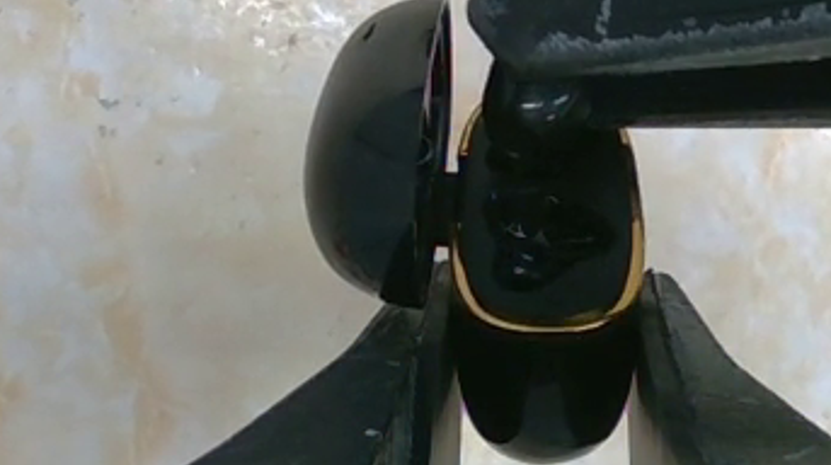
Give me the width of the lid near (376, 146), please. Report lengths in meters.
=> 0.015 m.
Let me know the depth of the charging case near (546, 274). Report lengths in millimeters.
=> 117 mm.
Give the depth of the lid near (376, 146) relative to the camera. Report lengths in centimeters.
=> 11.3 cm.
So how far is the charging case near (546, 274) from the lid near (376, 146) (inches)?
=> 0.9 in.
